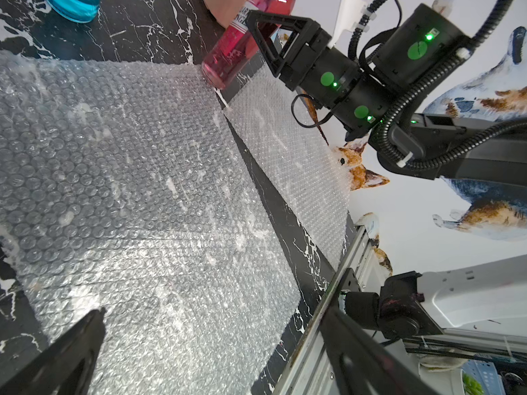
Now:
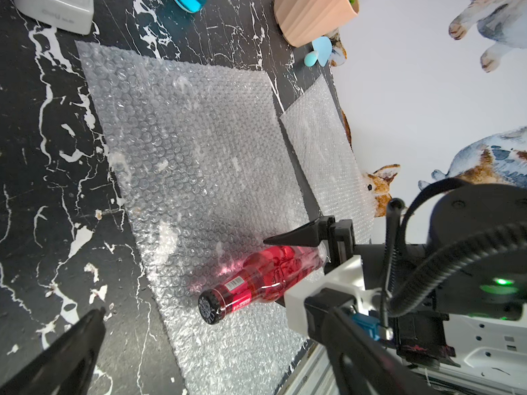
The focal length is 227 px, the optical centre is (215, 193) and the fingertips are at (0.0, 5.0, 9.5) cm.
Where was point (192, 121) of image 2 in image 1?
[103, 153]
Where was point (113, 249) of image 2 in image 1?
[4, 347]
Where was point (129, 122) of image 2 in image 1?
[9, 182]
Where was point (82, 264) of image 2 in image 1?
out of view
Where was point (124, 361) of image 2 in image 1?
out of view
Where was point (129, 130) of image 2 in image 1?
[9, 192]
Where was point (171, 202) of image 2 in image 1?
[85, 259]
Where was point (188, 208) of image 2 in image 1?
[111, 258]
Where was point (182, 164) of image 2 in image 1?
[95, 209]
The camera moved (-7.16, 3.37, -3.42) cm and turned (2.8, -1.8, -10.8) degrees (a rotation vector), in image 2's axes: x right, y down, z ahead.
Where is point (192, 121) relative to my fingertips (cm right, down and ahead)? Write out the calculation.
Same point in image 1: (103, 153)
Lens distortion: small
Corrected for the turn = (103, 153) rotated by (-2.8, 1.8, 10.8) degrees = (121, 146)
Shift in x = 121 - 192 = -71 px
Pixels from centre = 121 - 215 = -94 px
Depth = (focal length * move right - pixels from centre * move ahead) / shift = (227 * (-7.16) - (-94) * (-3.42)) / (-71) = (-1625.32 - 321.48) / (-71) = -1946.8 / (-71) = 27.4 cm
Right of the camera ≈ -2.8 cm
Down from the camera ≈ -8.2 cm
Offset = (right, down, depth) - fingertips = (-2.8, -8.2, 27.4) - (0.0, 5.0, 9.5) = (-2.8, -13.2, 17.9) cm
Between the fingers? no
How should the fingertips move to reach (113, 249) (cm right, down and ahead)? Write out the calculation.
Same point in image 1: (4, 347)
Lens distortion: small
Corrected for the turn = (4, 347) rotated by (-2.8, 1.8, 10.8) degrees = (-15, 316)
Shift in x = -15 - 113 = -128 px
Pixels from centre = -15 - 215 = -230 px
Depth = (focal length * move right - pixels from centre * move ahead) / shift = (227 * (-7.16) - (-230) * (-3.42)) / (-128) = (-1625.32 - 786.6) / (-128) = -2411.92 / (-128) = 18.8 cm
Right of the camera ≈ -8.5 cm
Down from the camera ≈ 4.4 cm
Offset = (right, down, depth) - fingertips = (-8.5, 4.4, 18.8) - (0.0, 5.0, 9.5) = (-8.5, -0.6, 9.3) cm
Between the fingers? no
